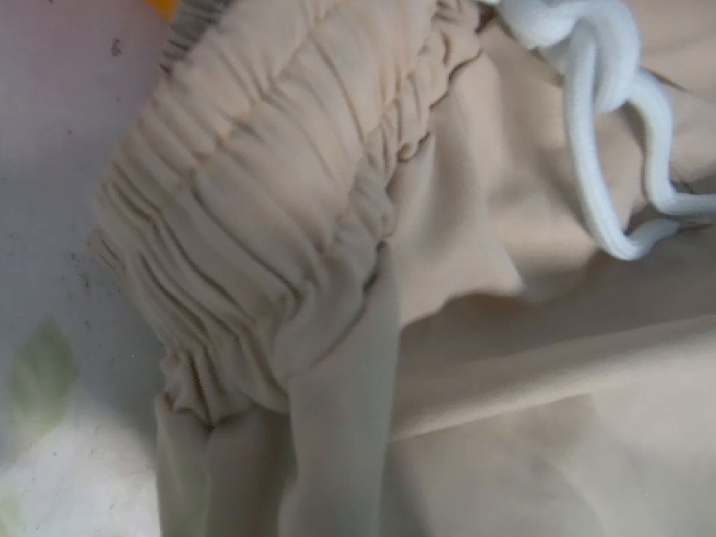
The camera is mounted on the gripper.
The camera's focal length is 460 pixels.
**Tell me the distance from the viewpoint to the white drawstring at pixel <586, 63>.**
12.7 cm

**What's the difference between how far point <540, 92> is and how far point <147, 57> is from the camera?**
3.3 cm

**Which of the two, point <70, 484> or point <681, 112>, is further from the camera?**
point <681, 112>

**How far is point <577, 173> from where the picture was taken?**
13.6 cm

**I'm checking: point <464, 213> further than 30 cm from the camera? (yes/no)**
no

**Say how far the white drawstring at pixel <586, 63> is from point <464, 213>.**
4.1 cm

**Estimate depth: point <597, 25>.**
12.5 cm

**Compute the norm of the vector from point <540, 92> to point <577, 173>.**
2.1 cm

